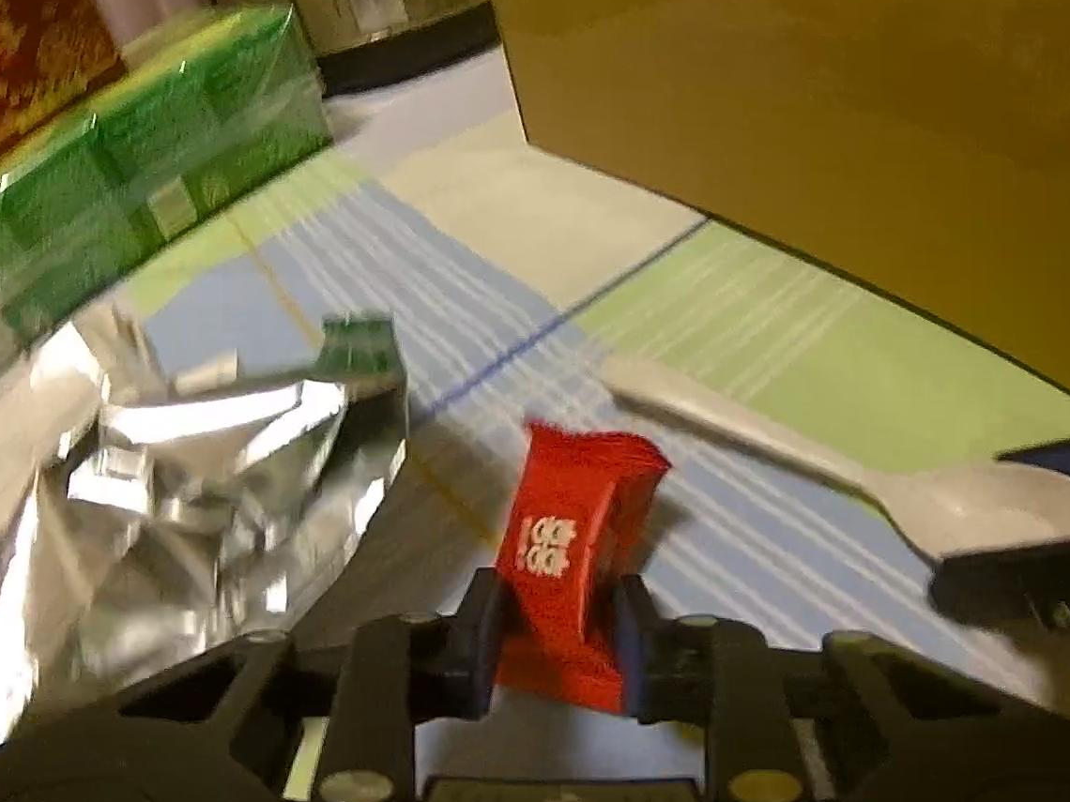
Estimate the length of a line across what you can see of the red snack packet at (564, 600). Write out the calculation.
Actual span ~ 6.0 cm
Opposite edges: (545, 695), (599, 432)
Span in the image = sqrt((599 - 545)**2 + (695 - 432)**2) = 268 px
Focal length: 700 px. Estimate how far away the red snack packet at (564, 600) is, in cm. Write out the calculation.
Distance = focal length * actual span / span in the image = 700 * 6.0 / 268 = 15.7 cm
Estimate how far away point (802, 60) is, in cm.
19.1
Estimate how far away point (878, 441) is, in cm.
19.2
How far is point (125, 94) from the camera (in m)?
0.298
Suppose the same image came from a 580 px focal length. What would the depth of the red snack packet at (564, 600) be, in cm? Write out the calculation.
Distance = focal length * actual span / span in the image = 580 * 6.0 / 268 = 13.0 cm
